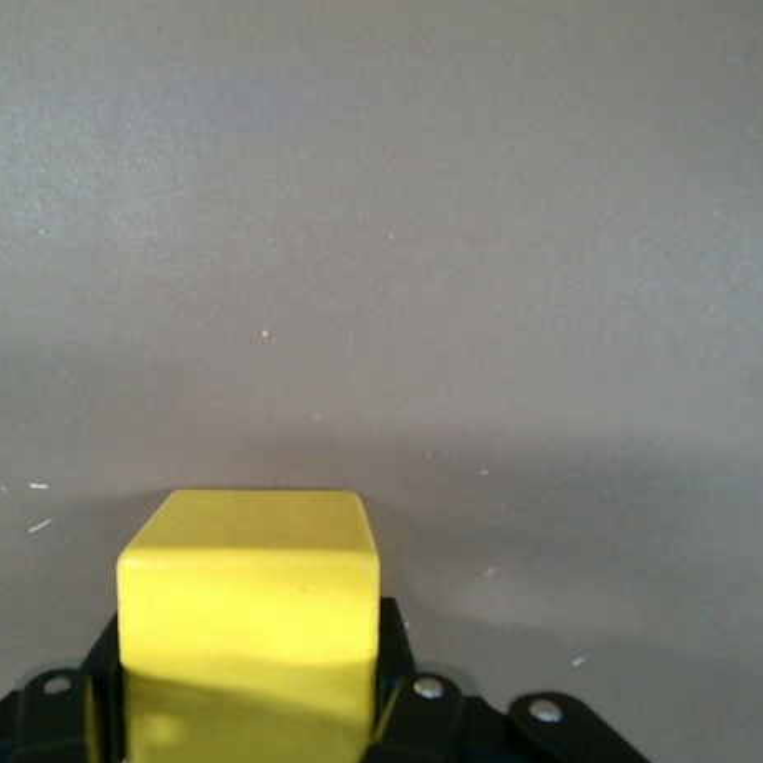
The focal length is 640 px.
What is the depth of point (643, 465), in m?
0.164
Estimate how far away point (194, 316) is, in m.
0.161
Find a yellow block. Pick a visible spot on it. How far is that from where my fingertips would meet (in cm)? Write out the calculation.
Where the fingertips would meet: pixel (264, 633), depth ≈ 16.4 cm
Yellow block: pixel (245, 616), depth ≈ 12.1 cm
Forward = object depth - fingertip depth = 12.1 - 16.4 = -4.3 cm
Right of the fingertips ≈ -0.1 cm
Down from the fingertips ≈ -1.9 cm
Total distance = √(forward² + right² + down²) = √((-4.3)² + (-0.1)² + (-1.9)²) = 4.7 cm
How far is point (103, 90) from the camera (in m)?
0.155
